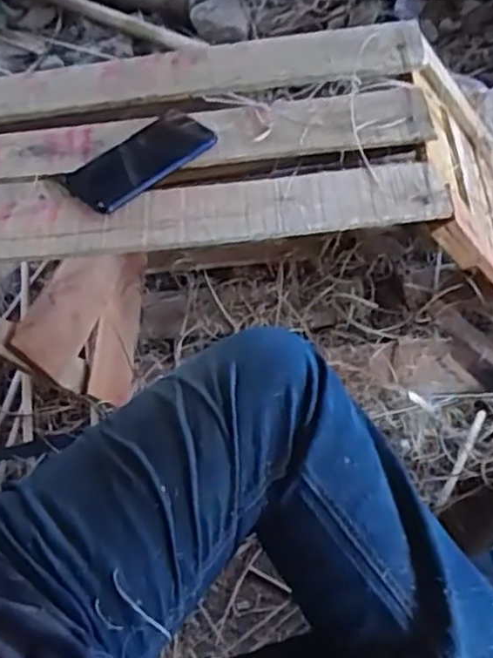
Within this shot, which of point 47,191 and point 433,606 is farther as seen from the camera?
point 47,191

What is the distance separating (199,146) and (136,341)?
32.5 cm

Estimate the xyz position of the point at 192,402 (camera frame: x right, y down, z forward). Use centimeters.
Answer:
(-4.4, 6.1, 55.5)

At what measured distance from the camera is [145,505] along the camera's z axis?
534mm

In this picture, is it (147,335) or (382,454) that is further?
(147,335)

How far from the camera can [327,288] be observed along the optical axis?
92.2 centimetres

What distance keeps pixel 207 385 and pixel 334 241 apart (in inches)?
17.86

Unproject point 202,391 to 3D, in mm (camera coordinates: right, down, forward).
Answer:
(-37, 53, 561)

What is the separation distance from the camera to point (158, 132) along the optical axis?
2.493 feet

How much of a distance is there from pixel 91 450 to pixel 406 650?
0.304m

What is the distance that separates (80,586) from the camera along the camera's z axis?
50.0cm

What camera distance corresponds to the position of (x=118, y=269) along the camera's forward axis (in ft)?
3.061

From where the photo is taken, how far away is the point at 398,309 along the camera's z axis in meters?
0.954

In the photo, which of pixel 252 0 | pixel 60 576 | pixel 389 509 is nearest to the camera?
pixel 60 576

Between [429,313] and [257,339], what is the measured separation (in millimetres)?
429

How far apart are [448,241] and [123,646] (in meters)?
0.467

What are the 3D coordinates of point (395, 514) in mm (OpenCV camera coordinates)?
(126, 157, 567)

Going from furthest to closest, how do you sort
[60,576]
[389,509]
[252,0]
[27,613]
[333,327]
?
[252,0], [333,327], [389,509], [60,576], [27,613]

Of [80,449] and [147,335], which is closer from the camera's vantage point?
[80,449]

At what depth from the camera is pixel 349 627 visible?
0.550m

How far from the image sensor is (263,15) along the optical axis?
59.37 inches

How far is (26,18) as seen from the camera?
1.557 metres

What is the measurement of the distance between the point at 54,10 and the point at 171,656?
54.46 inches
